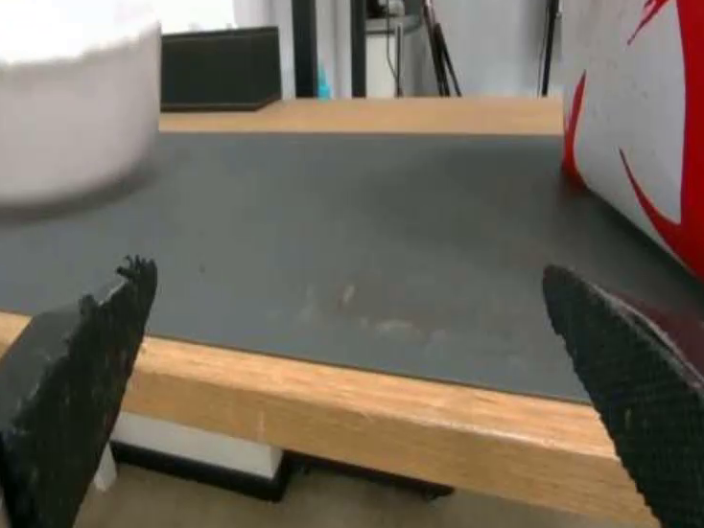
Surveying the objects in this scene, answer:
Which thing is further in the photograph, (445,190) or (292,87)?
(292,87)

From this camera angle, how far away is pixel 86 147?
363 mm

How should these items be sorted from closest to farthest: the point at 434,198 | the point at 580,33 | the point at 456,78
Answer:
the point at 580,33 → the point at 434,198 → the point at 456,78

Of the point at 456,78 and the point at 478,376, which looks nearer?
the point at 478,376

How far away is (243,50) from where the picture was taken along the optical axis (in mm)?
733

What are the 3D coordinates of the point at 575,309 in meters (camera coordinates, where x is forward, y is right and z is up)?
(0.117, 0.054, -0.008)

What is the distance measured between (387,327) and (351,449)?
2.08 inches

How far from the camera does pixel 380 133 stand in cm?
58.1

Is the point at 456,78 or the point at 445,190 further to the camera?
the point at 456,78

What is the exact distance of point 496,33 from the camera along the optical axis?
2901mm

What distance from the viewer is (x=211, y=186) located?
437 mm

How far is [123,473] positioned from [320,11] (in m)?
1.065

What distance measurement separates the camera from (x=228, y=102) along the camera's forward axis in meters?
0.760

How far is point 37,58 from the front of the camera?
308 mm

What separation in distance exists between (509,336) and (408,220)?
0.433ft

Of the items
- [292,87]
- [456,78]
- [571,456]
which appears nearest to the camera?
[571,456]

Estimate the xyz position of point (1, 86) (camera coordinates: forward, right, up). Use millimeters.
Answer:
(307, -246, 94)

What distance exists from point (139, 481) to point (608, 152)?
4.258ft

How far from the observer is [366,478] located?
1.228m

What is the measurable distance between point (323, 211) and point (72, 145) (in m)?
0.204

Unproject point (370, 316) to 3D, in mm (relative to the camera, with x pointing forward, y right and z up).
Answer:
(250, 9, -21)

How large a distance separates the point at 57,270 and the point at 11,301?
35 millimetres

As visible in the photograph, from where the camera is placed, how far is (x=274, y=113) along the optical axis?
0.741m
